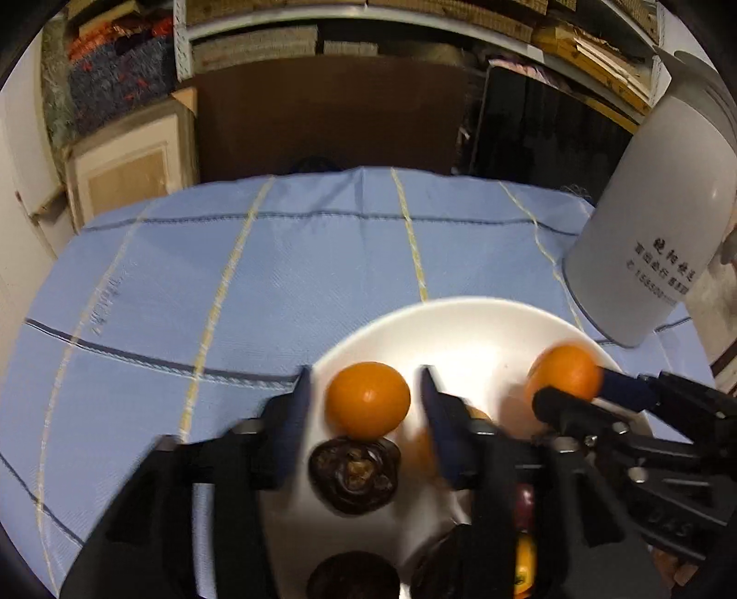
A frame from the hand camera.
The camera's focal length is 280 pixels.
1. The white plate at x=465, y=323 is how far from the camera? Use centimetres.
About 16.4 centimetres.
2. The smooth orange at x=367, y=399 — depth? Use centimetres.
Around 9.5 centimetres.
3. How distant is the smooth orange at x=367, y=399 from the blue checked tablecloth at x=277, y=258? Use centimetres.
About 16.5 centimetres apart.
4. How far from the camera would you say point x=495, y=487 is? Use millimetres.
That's 51 millimetres.
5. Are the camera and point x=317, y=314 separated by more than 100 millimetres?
Yes.
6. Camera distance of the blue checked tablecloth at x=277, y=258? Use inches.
Depth: 8.8 inches.
